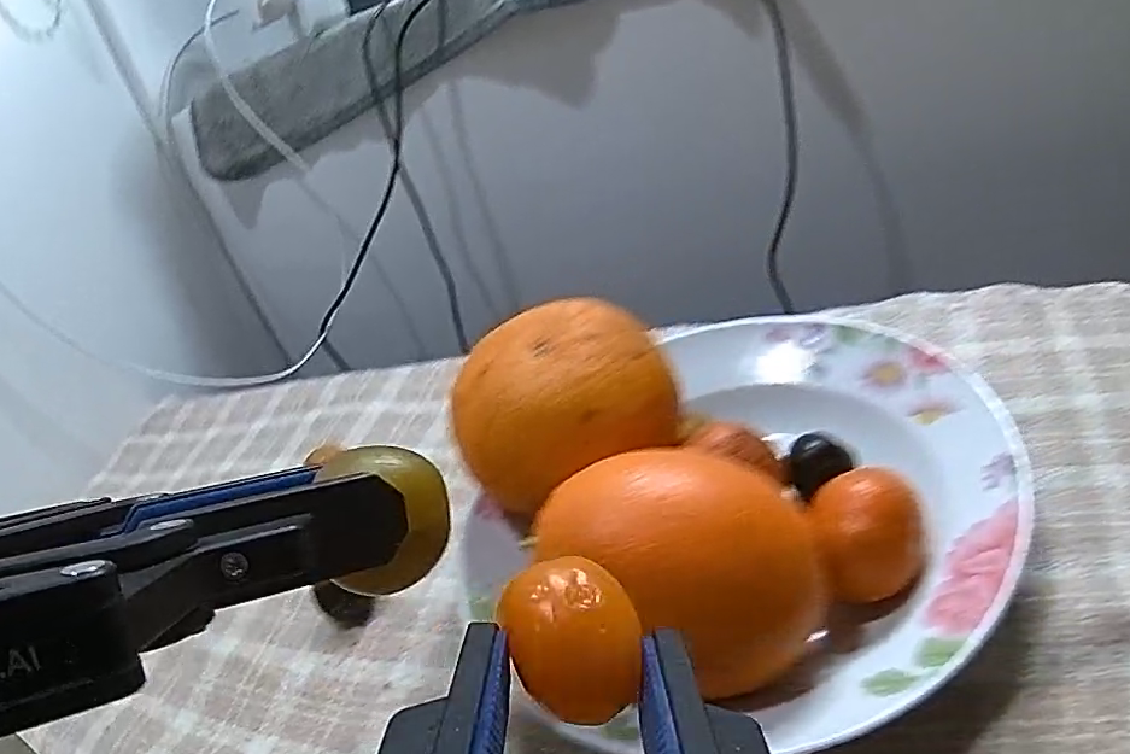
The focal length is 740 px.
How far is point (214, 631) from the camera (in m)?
0.299
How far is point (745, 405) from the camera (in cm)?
27.1
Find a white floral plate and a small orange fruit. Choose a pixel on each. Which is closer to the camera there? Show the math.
White floral plate: pixel (918, 415), depth: about 22.6 cm
Small orange fruit: pixel (569, 623), depth: about 11.6 cm
Compare the depths: 11.6 < 22.6
Answer: small orange fruit
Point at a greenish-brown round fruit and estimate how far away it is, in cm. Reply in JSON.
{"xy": [428, 513], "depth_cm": 15.0}
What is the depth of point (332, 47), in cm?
44.5
